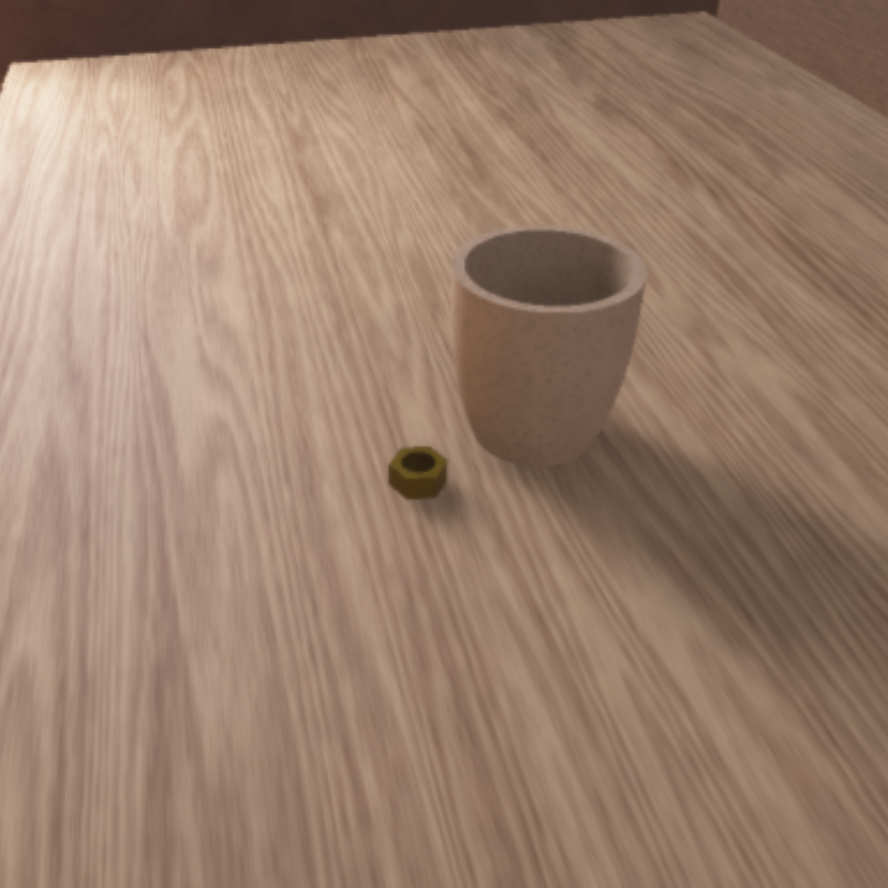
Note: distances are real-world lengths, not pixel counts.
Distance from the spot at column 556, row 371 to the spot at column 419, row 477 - 6 cm
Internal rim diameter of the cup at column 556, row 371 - 6 cm
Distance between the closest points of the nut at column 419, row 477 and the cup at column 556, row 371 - 2 cm
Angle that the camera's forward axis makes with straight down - 54°
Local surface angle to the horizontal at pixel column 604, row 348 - 88°
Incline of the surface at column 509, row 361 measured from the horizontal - 87°
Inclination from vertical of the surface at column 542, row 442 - 16°
